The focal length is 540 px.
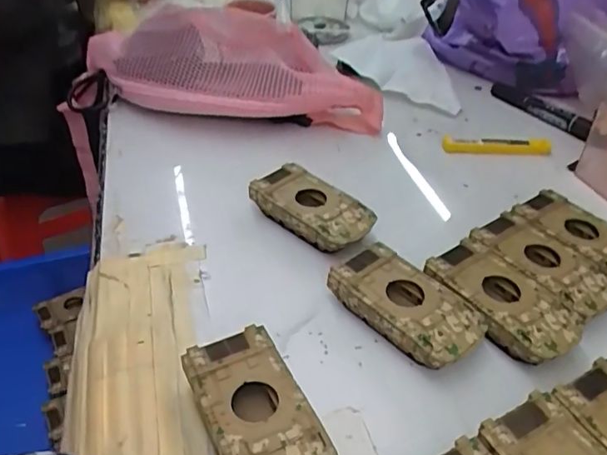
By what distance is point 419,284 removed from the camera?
0.356m

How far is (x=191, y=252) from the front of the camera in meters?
0.398

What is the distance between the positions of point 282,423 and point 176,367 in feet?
0.259

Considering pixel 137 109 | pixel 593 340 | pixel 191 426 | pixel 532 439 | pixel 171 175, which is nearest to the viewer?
pixel 532 439

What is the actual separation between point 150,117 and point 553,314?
41.6 centimetres

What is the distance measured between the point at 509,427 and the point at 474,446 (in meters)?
0.023

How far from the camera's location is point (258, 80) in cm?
53.8

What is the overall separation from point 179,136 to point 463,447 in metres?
0.415

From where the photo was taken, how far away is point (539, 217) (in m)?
0.409

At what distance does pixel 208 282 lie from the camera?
377 millimetres

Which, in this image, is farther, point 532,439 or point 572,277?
point 572,277

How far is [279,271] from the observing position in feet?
1.261

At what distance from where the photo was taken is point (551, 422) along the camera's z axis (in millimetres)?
277

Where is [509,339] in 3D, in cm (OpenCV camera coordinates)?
(12.4, 6.8, 32.8)

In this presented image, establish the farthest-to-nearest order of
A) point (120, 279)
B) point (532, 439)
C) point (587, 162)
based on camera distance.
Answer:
point (587, 162)
point (120, 279)
point (532, 439)

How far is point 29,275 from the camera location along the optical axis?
0.685 metres

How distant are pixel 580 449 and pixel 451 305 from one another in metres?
0.103

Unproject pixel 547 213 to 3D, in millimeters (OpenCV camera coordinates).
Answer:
(186, -10, 413)

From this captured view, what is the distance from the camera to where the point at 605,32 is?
51.9 cm

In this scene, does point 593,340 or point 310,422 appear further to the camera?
point 593,340

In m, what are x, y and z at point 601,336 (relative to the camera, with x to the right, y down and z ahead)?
(0.185, 0.067, 0.337)

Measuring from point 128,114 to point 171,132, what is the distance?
4.6 cm

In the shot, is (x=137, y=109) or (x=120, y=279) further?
(x=137, y=109)
